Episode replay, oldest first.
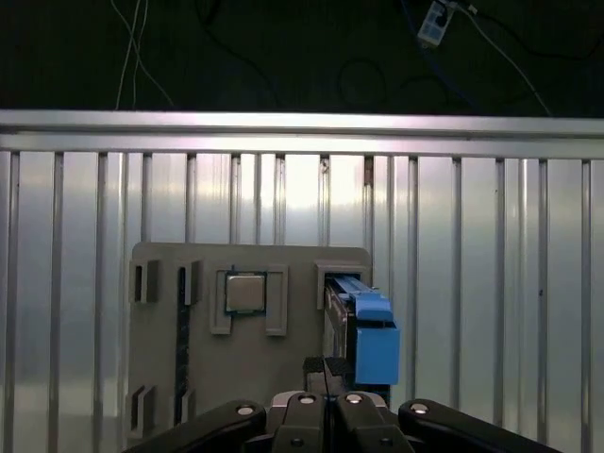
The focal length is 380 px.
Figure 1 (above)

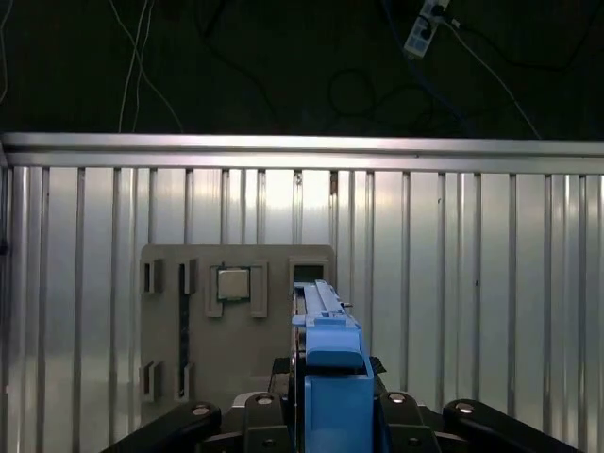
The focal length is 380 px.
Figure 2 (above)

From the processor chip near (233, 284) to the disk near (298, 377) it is 27.3 centimetres.
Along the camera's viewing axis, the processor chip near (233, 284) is 39.3 centimetres out.
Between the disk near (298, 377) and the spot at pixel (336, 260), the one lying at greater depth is the spot at pixel (336, 260).
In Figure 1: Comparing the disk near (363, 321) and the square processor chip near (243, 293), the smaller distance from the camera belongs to the disk.
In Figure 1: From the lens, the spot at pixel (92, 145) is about 33.6 centimetres away.
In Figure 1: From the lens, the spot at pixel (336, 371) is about 17.7 centimetres away.
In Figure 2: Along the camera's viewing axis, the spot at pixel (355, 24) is 125.6 centimetres out.
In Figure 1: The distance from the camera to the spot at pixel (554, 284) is 33.9 centimetres.
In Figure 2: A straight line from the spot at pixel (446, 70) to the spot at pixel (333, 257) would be 113.3 centimetres long.
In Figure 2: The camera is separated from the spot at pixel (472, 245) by 41.6 centimetres.
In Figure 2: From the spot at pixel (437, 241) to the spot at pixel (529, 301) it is 12.4 centimetres.
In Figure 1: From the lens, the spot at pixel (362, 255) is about 33.0 centimetres away.
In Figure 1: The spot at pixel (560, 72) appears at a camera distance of 120.2 centimetres.
